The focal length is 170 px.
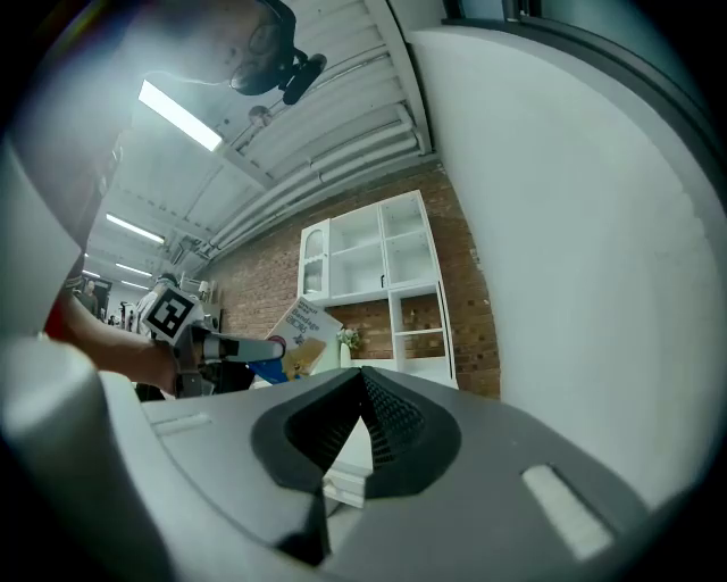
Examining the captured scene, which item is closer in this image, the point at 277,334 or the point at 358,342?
the point at 277,334

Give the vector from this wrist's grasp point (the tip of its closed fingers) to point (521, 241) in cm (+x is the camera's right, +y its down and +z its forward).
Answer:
(59.7, -22.4, 39.5)

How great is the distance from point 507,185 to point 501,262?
1.237 ft

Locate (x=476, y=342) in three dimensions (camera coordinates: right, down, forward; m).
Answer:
(0.723, 0.359, 0.969)

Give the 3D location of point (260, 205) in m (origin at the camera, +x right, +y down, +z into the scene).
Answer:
(-1.238, -0.978, 1.765)

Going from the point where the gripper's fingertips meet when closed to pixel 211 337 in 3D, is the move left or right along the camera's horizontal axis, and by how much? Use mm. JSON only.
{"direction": "left", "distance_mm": 188}

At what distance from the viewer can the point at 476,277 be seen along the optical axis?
1057 mm

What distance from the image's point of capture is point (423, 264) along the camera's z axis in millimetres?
1164

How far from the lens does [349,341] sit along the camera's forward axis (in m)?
1.202

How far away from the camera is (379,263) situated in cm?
131.4

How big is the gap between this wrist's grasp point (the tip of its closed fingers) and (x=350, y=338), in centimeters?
114.8

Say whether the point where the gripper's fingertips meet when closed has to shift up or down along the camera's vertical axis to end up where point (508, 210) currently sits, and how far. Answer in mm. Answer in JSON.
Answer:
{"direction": "up", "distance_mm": 363}

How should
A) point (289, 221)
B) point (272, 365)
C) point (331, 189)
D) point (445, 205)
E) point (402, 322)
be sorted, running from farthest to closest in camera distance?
point (289, 221)
point (331, 189)
point (445, 205)
point (402, 322)
point (272, 365)

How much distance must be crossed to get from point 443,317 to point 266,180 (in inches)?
93.52

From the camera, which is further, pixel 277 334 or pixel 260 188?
pixel 260 188

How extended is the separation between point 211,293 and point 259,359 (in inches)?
144.13

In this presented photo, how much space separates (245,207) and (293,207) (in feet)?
3.447

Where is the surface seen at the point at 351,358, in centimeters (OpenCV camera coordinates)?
(-10.1, 56.5, 129.8)

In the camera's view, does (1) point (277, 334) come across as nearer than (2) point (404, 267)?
Yes

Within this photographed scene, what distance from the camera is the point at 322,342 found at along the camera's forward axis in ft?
0.861

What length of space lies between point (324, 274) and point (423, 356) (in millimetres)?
887

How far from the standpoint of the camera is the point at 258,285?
6.703ft

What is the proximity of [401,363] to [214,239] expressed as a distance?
3216 millimetres

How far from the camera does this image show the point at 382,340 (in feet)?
4.063

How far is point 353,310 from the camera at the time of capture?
1.390 m

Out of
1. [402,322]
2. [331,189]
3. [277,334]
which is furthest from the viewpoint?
[331,189]

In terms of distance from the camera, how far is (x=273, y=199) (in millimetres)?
1810
